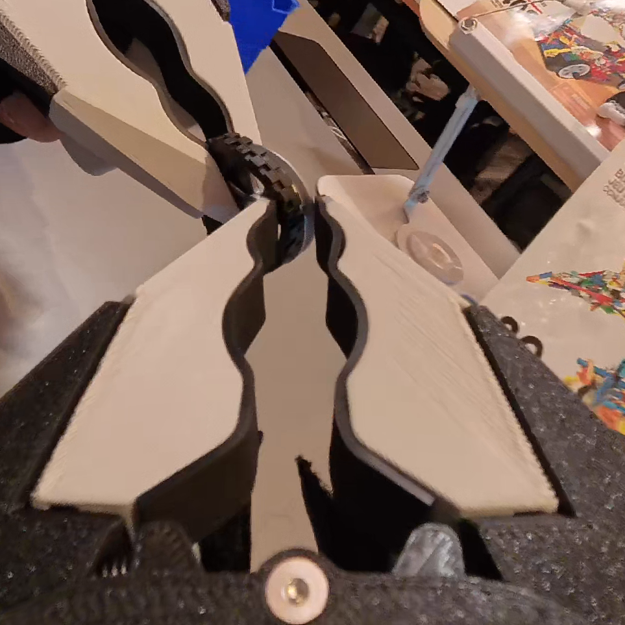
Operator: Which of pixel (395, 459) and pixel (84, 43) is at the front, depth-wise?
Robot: pixel (395, 459)
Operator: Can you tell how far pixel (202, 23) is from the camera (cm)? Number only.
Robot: 15.3
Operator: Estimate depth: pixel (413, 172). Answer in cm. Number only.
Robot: 59.8
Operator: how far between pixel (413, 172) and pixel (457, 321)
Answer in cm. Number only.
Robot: 54.1
